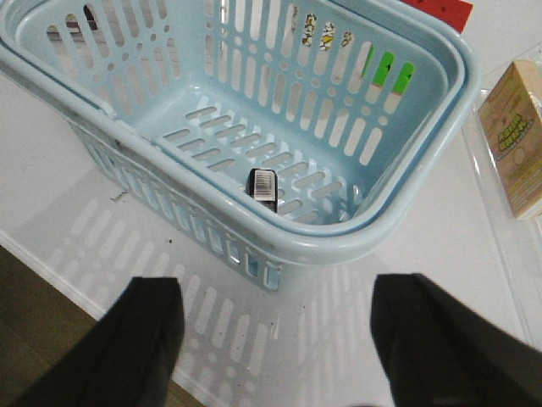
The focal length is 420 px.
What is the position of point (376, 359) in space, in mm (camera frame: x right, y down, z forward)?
(95, 146, 368)

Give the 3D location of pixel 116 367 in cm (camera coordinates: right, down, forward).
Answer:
(-2.8, 3.2, 7.9)

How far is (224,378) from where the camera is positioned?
13.86 inches

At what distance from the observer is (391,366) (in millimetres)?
96

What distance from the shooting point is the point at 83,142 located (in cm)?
38.4

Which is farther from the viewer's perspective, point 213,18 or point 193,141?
point 193,141

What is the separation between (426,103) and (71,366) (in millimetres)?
321

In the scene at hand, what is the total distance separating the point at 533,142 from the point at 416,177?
25.8cm

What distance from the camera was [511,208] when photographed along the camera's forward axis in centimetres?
45.2

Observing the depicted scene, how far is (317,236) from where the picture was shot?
8.56 inches

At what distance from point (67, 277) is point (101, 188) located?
0.318 feet

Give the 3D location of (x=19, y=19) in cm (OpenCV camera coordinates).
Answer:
(-17.7, -12.4, 29.9)

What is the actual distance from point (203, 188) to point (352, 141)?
0.828 ft

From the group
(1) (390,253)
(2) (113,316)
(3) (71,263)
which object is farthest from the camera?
(1) (390,253)

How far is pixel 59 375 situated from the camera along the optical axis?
76 mm

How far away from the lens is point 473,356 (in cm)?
7.7

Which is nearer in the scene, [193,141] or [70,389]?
[70,389]

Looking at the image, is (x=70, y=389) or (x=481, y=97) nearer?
(x=70, y=389)

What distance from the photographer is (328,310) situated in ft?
1.273

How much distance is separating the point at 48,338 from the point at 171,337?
4.031ft

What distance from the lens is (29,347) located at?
1.115 m

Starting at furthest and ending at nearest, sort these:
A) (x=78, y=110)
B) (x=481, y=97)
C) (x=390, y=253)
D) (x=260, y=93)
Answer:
1. (x=481, y=97)
2. (x=260, y=93)
3. (x=390, y=253)
4. (x=78, y=110)

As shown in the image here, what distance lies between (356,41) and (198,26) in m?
0.183
